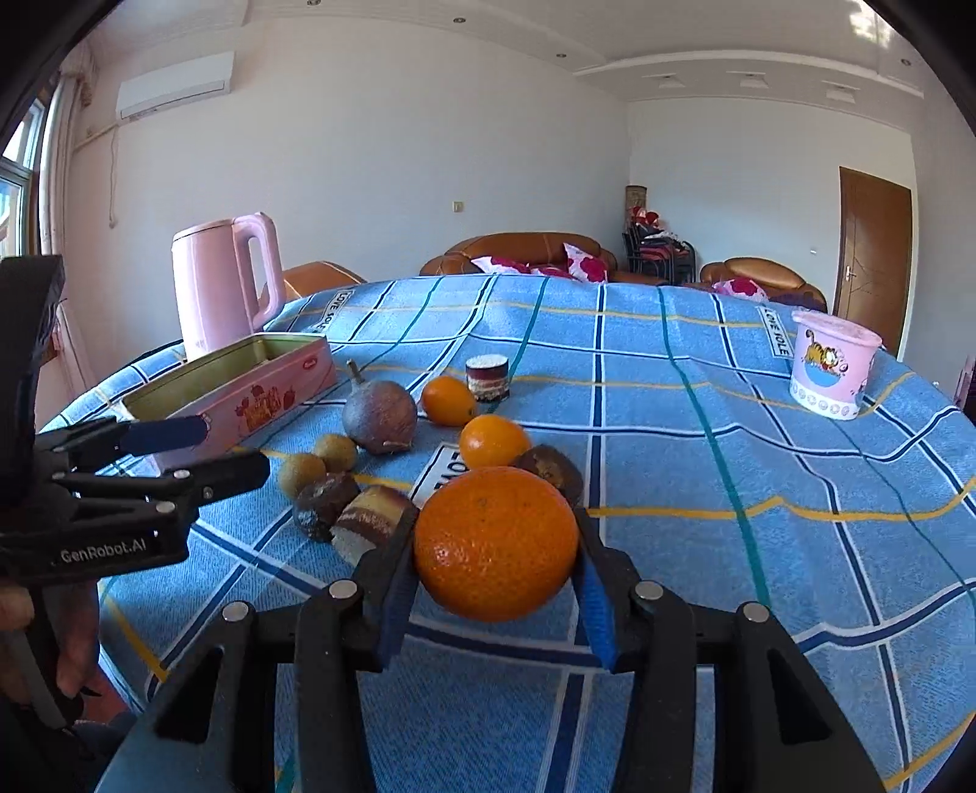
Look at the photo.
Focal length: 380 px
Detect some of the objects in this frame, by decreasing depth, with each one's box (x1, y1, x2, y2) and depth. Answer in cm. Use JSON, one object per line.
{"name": "pink floral pillow", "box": [564, 243, 608, 283], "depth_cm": 288.7}
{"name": "brown leather sofa", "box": [420, 232, 664, 285], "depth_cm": 285.9}
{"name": "pink floral pillow", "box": [712, 277, 769, 303], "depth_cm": 263.3}
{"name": "brown leather sofa", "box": [699, 257, 828, 312], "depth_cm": 253.5}
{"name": "pink floral pillow", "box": [472, 256, 573, 279], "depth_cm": 239.9}
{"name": "brown leather sofa", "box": [259, 260, 366, 309], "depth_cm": 122.6}
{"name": "pink electric kettle", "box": [172, 213, 284, 361], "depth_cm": 39.9}
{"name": "pink rectangular tin box", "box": [115, 333, 337, 473], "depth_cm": 24.5}
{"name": "purple fig", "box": [342, 361, 417, 455], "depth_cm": 21.1}
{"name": "small brown round fruit", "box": [313, 433, 358, 473], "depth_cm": 20.6}
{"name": "small brown round fruit", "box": [277, 453, 327, 500], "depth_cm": 18.4}
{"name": "dark brown dried fruit", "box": [512, 445, 583, 506], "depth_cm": 17.6}
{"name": "dark brown dried fruit", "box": [292, 473, 360, 542], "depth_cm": 15.6}

